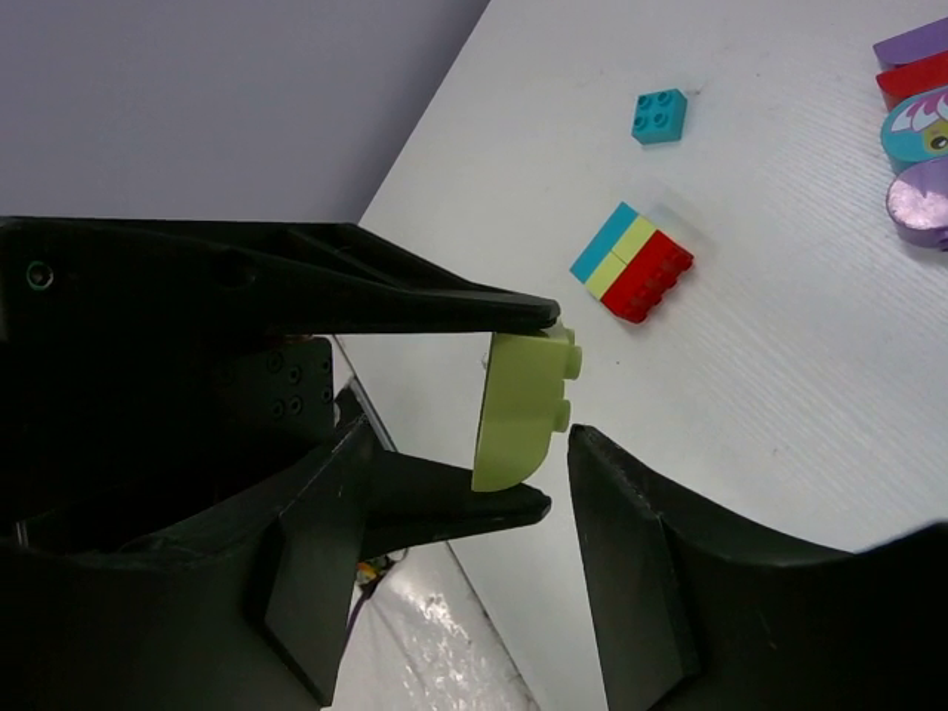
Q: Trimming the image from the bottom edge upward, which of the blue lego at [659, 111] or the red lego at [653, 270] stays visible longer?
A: the blue lego
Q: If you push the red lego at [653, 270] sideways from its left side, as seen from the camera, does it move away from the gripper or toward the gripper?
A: away from the gripper
